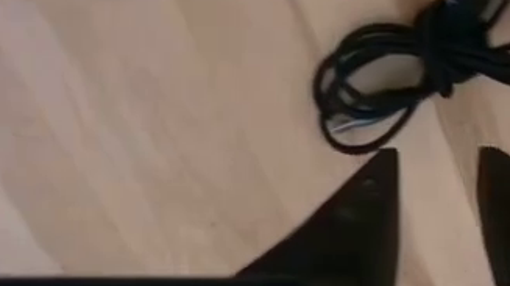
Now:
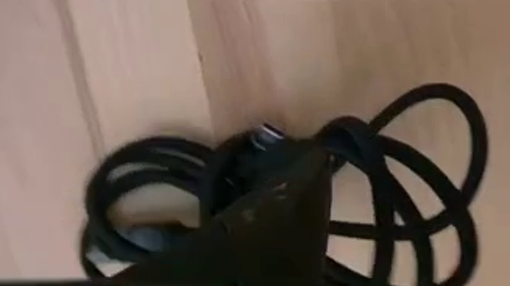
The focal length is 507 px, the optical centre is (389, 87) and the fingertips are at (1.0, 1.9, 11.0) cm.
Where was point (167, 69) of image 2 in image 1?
out of view
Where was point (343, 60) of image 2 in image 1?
out of view
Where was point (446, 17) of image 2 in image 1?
out of view
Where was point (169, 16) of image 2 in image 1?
out of view
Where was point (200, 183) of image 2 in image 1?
[416, 42]
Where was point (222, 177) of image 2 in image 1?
[434, 29]
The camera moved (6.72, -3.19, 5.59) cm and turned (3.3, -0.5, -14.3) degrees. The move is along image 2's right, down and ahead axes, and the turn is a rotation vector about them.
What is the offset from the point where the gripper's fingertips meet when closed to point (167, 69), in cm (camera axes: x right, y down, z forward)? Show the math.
In image 1: out of view, so can't triangulate
Depth ≈ 15.5 cm
Right of the camera = (x − centre x) × depth / focal length = (167 − 389) × 15.5 / 507 = -6.8 cm
Down from the camera = (y − centre y) × depth / focal length = (69 − 87) × 15.5 / 507 = -0.6 cm
Offset = (right, down, depth) − fingertips = (-6.8, -0.6, 15.5) − (1.0, 1.9, 11.0) = (-7.8, -2.5, 4.5) cm
Would closing now pinch that exact spot? no
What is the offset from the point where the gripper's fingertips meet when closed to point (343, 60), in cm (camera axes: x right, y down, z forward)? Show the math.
In image 1: out of view, so can't triangulate
Depth ≈ 15.0 cm
Right of the camera = (x − centre x) × depth / focal length = (343 − 389) × 15.0 / 507 = -1.4 cm
Down from the camera = (y − centre y) × depth / focal length = (60 − 87) × 15.0 / 507 = -0.8 cm
Offset = (right, down, depth) − fingertips = (-1.4, -0.8, 15.0) − (1.0, 1.9, 11.0) = (-2.4, -2.7, 4.0) cm
Would closing now pinch that exact spot? no
